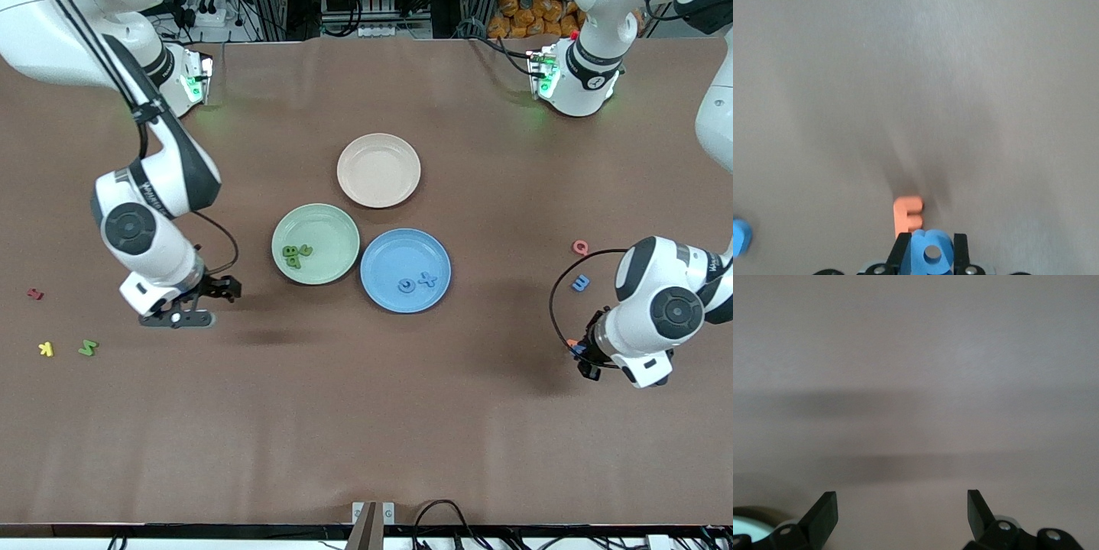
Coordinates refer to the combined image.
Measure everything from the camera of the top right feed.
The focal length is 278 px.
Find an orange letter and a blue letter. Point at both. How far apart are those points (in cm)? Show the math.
Orange letter: pixel (908, 215), depth ≈ 19.7 cm
Blue letter: pixel (933, 261), depth ≈ 15.2 cm
Offset across the image ≈ 2.6 cm
Depth offset = 19.7 - 15.2 = 4.5 cm
Total distance = √(offset across the image² + depth offset²) = √(2.6² + 4.5²) = 5.2 cm
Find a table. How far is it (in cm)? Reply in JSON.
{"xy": [804, 150], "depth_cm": 20.0}
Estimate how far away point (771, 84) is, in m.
0.195
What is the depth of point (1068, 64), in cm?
18.2
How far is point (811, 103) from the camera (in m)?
0.195
